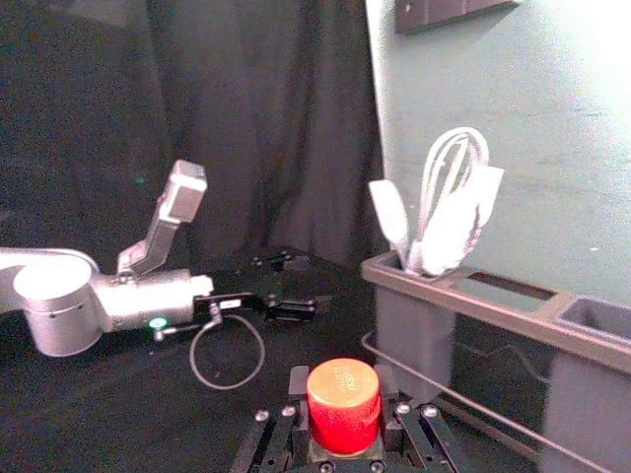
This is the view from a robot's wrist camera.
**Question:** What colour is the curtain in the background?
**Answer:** The curtain is black.

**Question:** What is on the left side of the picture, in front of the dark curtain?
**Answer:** It is a robot arm with a gripper on its end.

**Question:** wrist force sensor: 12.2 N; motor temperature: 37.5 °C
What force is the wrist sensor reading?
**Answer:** 12.2 N

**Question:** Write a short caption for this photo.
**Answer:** Gripper view of a robot workspace

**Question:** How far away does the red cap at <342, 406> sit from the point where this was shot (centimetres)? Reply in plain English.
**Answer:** Its depth is about 12.8 centimeters.

